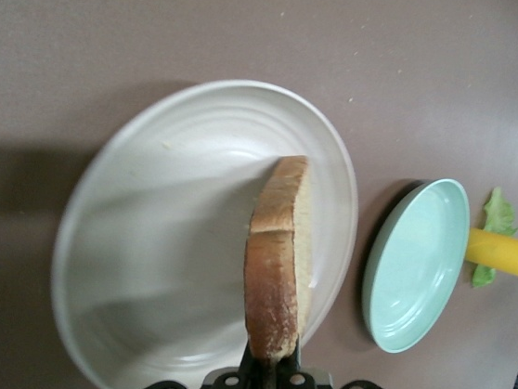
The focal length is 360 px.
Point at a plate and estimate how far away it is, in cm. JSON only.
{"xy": [415, 261], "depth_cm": 43.3}
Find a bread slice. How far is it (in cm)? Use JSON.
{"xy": [278, 256], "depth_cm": 12.9}
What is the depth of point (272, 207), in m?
0.156
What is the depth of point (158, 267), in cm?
20.2
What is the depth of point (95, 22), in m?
0.160
